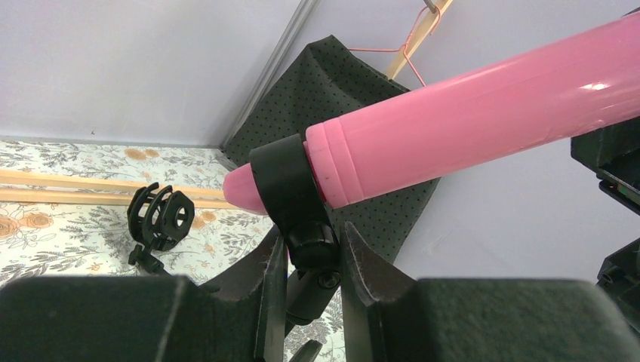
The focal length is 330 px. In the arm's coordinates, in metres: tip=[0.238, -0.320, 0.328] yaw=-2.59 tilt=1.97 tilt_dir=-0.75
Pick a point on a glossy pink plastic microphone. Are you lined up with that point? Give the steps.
Glossy pink plastic microphone: pixel (561, 90)
Going straight down, the gripper lands at: (316, 225)
Error right in the picture: about 0.037 m
Error up in the picture: about -0.018 m (measured parallel to the ground, though from here the point appears above the landing spot)
Picture right, in the arm's axes = (cos(yaw), sin(yaw)) = (cos(-2.59), sin(-2.59)) = (-0.852, -0.524)
Picture up, in the arm's axes = (-sin(yaw), cos(yaw)) = (0.524, -0.852)
Move = error right * picture right + error up * picture up = 0.037 * (-0.852, -0.524) + (-0.018) * (0.524, -0.852) = (-0.041, -0.004) m
New position = tip + move = (0.238, -0.320) + (-0.041, -0.004) = (0.197, -0.324) m
Distance to move = sqrt((-0.041)^2 + (-0.004)^2) = 0.041 m
Lined up (within 0.02 m)? 0.041 >= 0.02, so no
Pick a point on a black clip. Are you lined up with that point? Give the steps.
Black clip: pixel (158, 229)
Going straight down, the gripper lands at: (316, 225)
Error right in the picture: about -0.106 m
Error up in the picture: about 0.258 m
Picture right, in the arm's axes = (cos(yaw), sin(yaw)) = (cos(-2.59), sin(-2.59)) = (-0.852, -0.524)
Picture up, in the arm's axes = (-sin(yaw), cos(yaw)) = (0.524, -0.852)
Move = error right * picture right + error up * picture up = -0.106 * (-0.852, -0.524) + 0.258 * (0.524, -0.852) = (0.226, -0.164) m
New position = tip + move = (0.238, -0.320) + (0.226, -0.164) = (0.464, -0.484) m
Distance to move = sqrt(0.226^2 + (-0.164)^2) = 0.279 m
Lined up (within 0.02 m)? 0.279 >= 0.02, so no
